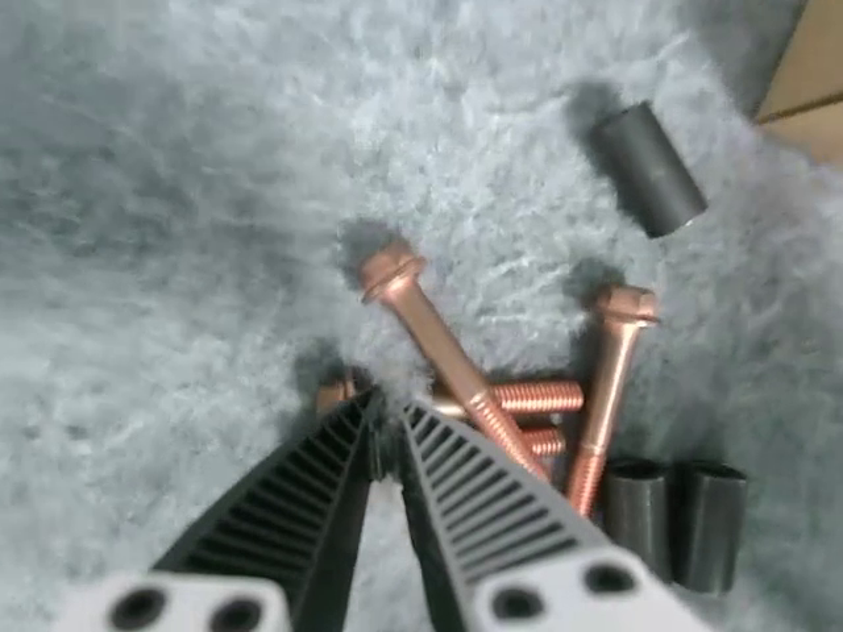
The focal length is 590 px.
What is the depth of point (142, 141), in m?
0.15
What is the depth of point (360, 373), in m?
0.16
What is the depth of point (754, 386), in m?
0.17
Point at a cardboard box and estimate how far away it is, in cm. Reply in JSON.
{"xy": [800, 111], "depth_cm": 15.2}
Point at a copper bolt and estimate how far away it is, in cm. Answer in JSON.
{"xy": [627, 308], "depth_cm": 15.5}
